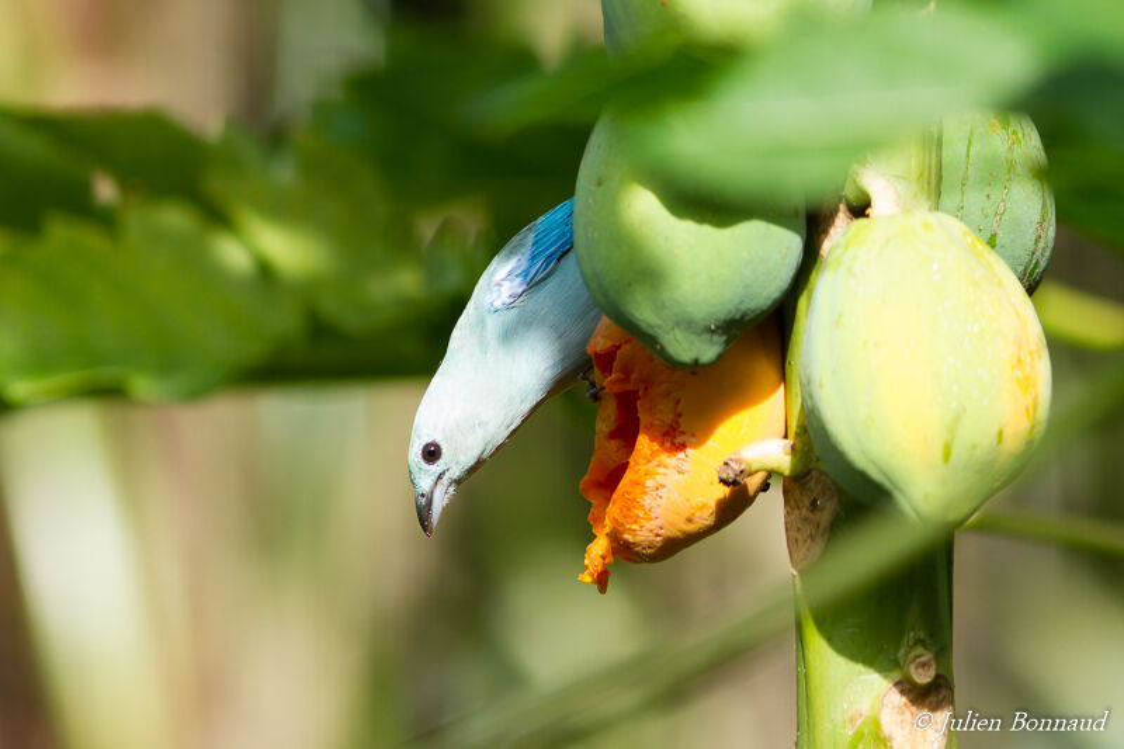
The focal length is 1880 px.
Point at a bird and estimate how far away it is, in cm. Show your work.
Position in the image: (503, 360)
Opposite edges: (419, 520), (571, 200)
Size in the image = √((571 - 419)² + (520 - 200)²) = 354 px
Physical size ≈ 15.3 cm
Depth = focal length × physical size / size in the image = 1880 × 15.3 / 354 = 81.3 cm
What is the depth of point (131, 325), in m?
1.065
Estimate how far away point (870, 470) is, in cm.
57.9
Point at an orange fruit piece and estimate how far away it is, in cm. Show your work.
Position in the image: (673, 443)
Opposite edges: (589, 581), (772, 316)
Size in the image = √((772 - 589)² + (581 - 316)²) = 322 px
Physical size ≈ 11.3 cm
Depth = focal length × physical size / size in the image = 1880 × 11.3 / 322 = 66.0 cm
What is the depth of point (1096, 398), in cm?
95.6
